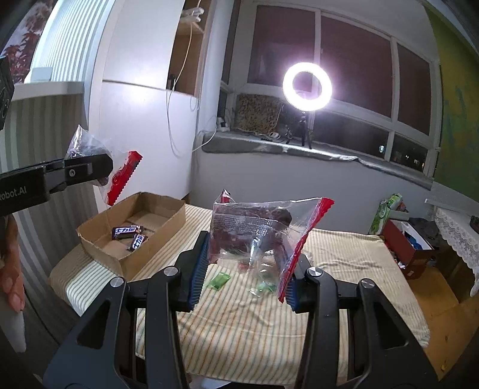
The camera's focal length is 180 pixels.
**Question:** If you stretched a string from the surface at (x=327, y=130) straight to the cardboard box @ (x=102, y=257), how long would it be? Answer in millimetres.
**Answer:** 1711 millimetres.

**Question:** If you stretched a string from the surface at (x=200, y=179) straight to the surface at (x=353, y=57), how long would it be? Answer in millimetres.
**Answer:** 1758 millimetres.

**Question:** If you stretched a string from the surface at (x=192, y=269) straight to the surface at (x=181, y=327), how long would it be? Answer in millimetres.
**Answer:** 221 millimetres.

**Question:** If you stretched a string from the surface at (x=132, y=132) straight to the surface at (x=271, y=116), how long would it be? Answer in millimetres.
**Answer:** 1221 millimetres.

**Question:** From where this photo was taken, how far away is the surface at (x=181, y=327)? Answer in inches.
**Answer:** 8.1 inches.

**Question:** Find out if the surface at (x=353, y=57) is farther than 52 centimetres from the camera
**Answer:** Yes.

